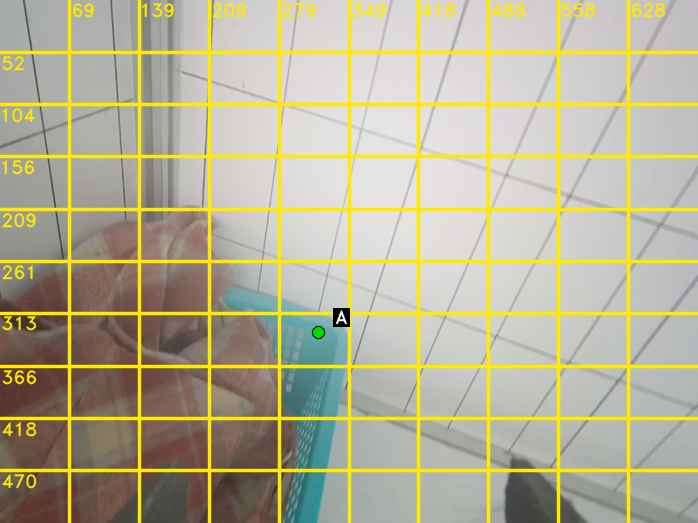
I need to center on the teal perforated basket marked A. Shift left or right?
left
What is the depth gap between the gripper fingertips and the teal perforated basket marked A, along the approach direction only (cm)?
28.5cm
